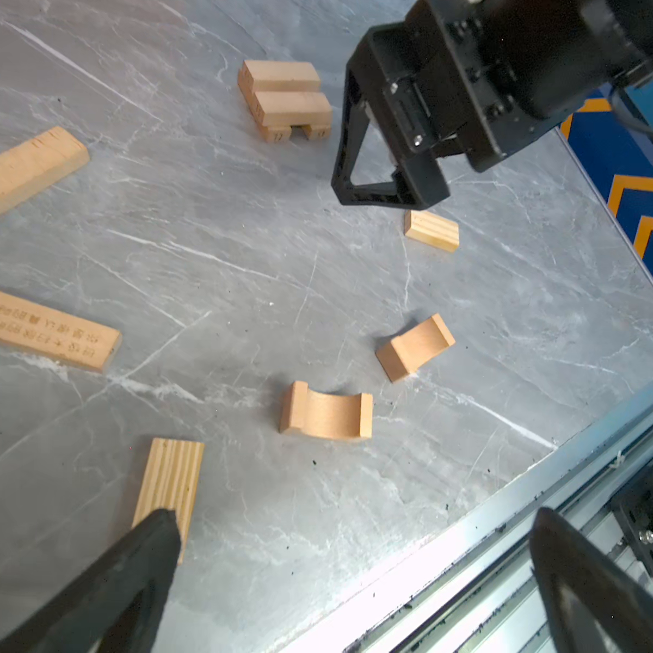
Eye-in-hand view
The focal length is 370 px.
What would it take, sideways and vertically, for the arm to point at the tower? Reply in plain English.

Getting the TCP in line with the tower takes 2.3 in left and 4.1 in up.

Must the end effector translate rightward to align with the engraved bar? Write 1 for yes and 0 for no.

0

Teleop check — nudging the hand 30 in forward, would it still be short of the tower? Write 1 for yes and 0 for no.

0

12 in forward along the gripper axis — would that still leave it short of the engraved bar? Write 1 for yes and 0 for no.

0

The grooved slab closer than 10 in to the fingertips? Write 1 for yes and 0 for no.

1

